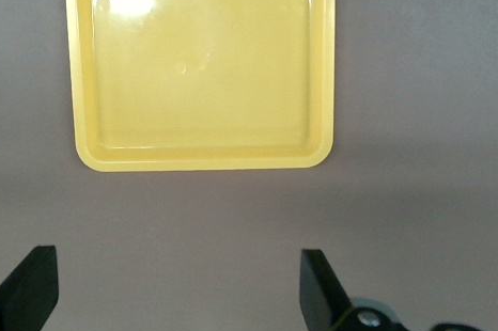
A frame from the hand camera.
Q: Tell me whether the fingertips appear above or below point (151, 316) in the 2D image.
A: above
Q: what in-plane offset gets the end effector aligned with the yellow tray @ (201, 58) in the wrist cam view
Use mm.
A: right: 3mm, then up: 80mm
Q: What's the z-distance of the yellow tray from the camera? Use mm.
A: 547mm
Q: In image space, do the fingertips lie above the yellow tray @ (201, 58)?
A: no
